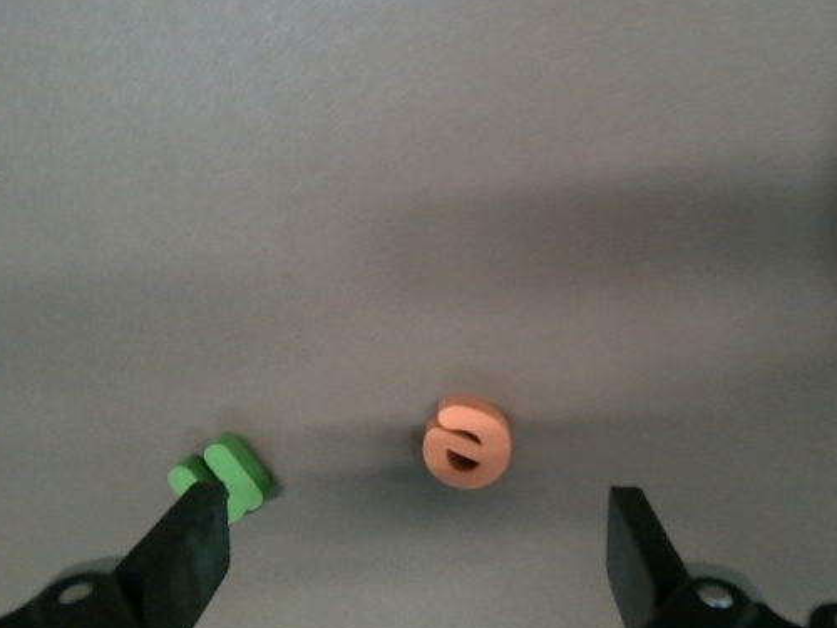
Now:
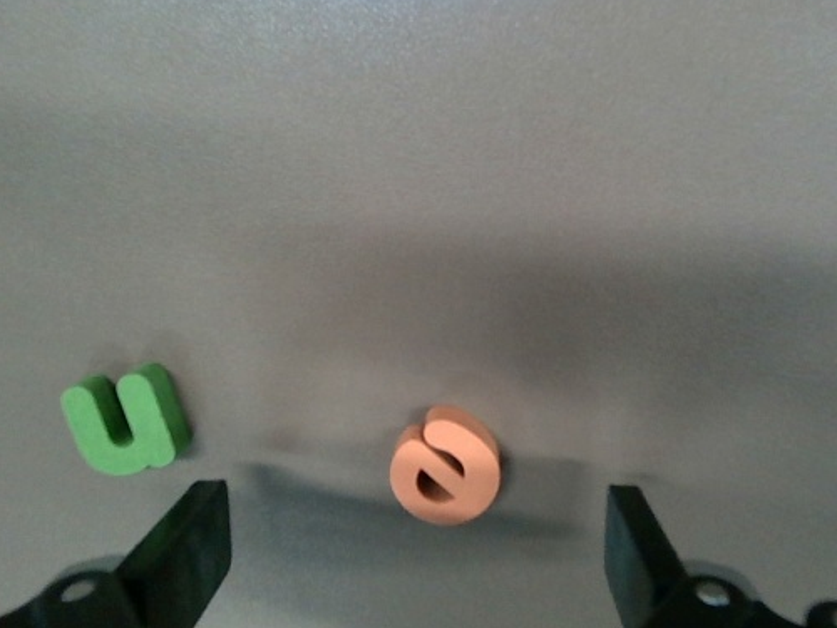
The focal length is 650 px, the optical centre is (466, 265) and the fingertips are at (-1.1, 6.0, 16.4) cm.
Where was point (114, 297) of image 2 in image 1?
[182, 392]
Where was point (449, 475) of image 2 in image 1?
[470, 448]
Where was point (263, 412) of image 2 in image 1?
[319, 443]
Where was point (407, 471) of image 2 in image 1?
[437, 453]
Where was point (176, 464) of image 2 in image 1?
[266, 504]
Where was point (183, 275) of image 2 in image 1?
[225, 360]
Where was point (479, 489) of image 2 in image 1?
[496, 454]
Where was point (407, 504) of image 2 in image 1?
[444, 479]
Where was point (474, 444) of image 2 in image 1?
[481, 419]
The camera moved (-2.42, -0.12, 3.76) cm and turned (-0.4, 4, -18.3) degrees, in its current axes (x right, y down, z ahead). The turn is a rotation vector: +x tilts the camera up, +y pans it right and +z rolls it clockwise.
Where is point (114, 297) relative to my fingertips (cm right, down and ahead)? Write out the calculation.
Match in image 1: (182, 392)
Lens distortion: small
Corrected for the turn = (182, 392) rotated by (0.4, -4, 18.3) degrees = (101, 286)
Parallax in x = 101 - 114 = -13 px
Pixels from centre = 101 - 466 = -365 px
Depth = (focal length * move right - pixels from centre * move ahead) / parallax = (650 * (-2.42) - (-365) * 3.76) / (-13) = (-1573 - (-1372.4)) / (-13) = -200.6 / (-13) = 15.4 cm
Right of the camera = (x - centre x) * depth / focal length = (114 - 466) * 15.4 / 650 = -8.3 cm
Down from the camera = (y - centre y) * depth / focal length = (297 - 265) * 15.4 / 650 = 0.8 cm
Offset = (right, down, depth) - fingertips = (-8.3, 0.8, 15.4) - (-1.1, 6.0, 16.4) = (-7.2, -5.2, -1.0) cm
Is that point where the fingertips would close? no
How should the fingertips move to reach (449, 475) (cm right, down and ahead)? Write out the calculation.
Match in image 1: (470, 448)
Lens distortion: small
Corrected for the turn = (470, 448) rotated by (0.4, -4, 18.3) degrees = (368, 429)
Parallax in x = 368 - 449 = -81 px
Pixels from centre = 368 - 466 = -98 px
Depth = (focal length * move right - pixels from centre * move ahead) / parallax = (650 * (-2.42) - (-98) * 3.76) / (-81) = (-1573 - (-368.48)) / (-81) = -1204.52 / (-81) = 14.9 cm
Right of the camera = (x - centre x) * depth / focal length = (449 - 466) * 14.9 / 650 = -0.4 cm
Down from the camera = (y - centre y) * depth / focal length = (475 - 265) * 14.9 / 650 = 4.8 cm
Offset = (right, down, depth) - fingertips = (-0.4, 4.8, 14.9) - (-1.1, 6.0, 16.4) = (0.7, -1.2, -1.5) cm
Is that point where the fingertips would close? maybe
